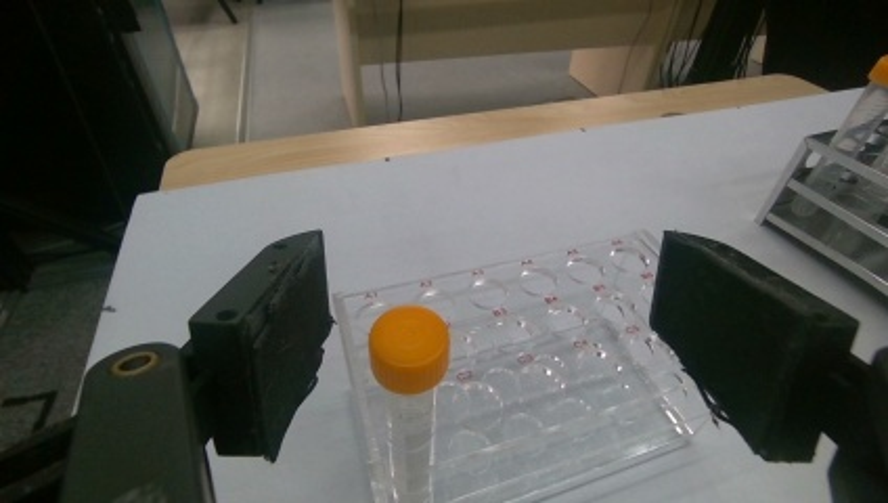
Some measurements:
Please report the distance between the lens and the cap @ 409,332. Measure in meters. 0.115
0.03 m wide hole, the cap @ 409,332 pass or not yep
